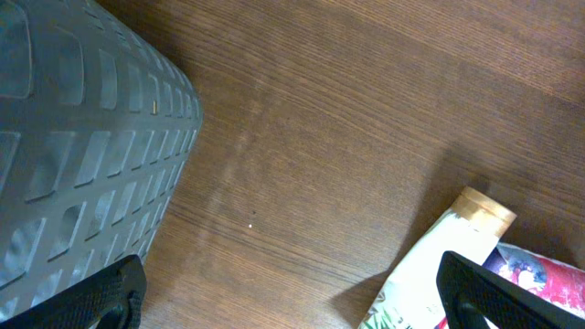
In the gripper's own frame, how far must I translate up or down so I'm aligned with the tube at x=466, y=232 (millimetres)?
down: 101 millimeters
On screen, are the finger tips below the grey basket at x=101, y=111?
yes
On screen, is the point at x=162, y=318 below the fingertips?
yes
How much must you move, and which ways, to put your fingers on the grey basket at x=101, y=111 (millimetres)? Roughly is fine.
left: 80 millimeters; up: 38 millimeters; forward: 49 millimeters
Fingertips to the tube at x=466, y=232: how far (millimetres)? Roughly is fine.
236 millimeters
